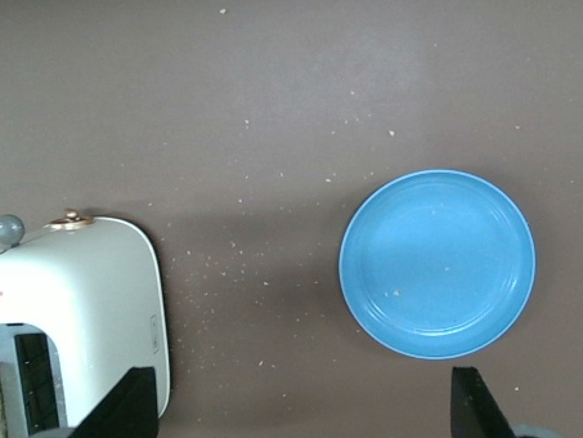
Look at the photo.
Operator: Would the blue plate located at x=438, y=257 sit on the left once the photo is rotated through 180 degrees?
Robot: yes
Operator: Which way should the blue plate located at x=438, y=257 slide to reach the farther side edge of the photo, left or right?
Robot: left
